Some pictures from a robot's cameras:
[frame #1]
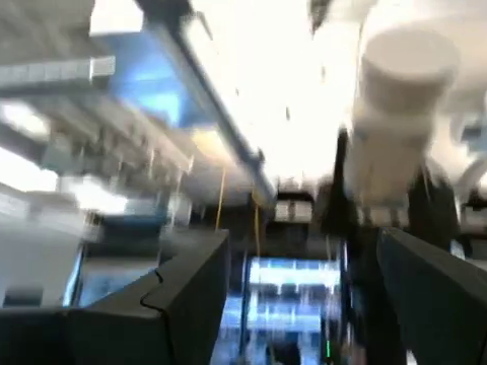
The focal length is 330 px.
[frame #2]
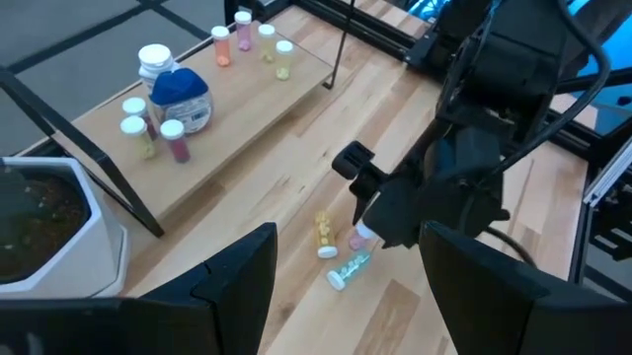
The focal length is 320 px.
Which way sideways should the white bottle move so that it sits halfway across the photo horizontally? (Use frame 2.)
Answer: right
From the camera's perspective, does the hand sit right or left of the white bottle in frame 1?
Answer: left
